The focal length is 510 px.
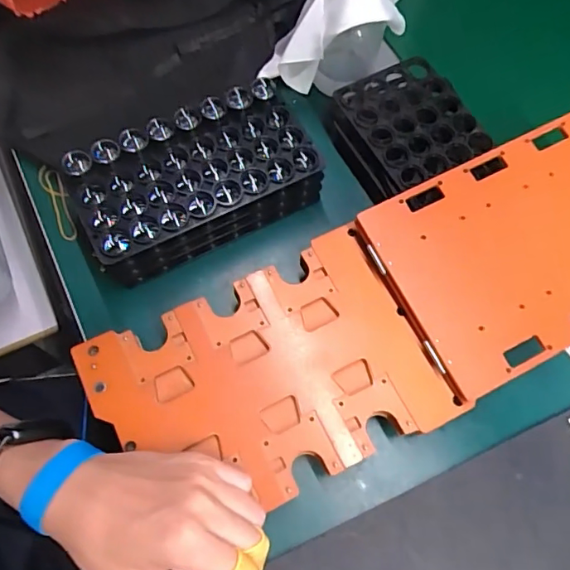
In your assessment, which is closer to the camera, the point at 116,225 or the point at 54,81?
the point at 116,225

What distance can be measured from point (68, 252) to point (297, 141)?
0.220 meters

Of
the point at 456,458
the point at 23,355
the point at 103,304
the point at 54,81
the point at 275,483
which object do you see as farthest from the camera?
the point at 23,355

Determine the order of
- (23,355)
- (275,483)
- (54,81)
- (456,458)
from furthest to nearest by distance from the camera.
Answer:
(23,355) > (54,81) > (456,458) > (275,483)

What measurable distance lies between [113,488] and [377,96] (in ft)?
1.245

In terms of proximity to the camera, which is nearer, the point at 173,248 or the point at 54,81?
the point at 173,248

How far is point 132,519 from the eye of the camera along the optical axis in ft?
0.943

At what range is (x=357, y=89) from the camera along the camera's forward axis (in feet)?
1.528

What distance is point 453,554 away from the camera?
1.162 ft

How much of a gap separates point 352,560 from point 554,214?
0.301m

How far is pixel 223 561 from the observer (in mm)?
280

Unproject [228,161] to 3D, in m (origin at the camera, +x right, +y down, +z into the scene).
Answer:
(-0.047, -0.102, 0.416)

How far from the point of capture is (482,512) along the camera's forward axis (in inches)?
14.39

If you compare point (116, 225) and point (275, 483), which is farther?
point (116, 225)

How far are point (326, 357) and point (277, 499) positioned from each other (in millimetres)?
104

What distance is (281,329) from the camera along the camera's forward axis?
15.23 inches

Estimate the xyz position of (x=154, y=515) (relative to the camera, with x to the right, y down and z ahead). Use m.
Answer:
(-0.074, 0.130, 0.286)

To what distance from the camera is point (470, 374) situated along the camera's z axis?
36.1 centimetres

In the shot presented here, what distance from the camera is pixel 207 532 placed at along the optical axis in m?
0.284

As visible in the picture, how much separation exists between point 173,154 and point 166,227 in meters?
0.066

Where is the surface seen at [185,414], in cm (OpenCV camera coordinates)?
(-7.0, 9.2, 36.0)

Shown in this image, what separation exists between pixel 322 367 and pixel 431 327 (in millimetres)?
85

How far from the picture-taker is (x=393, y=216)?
39.4 cm
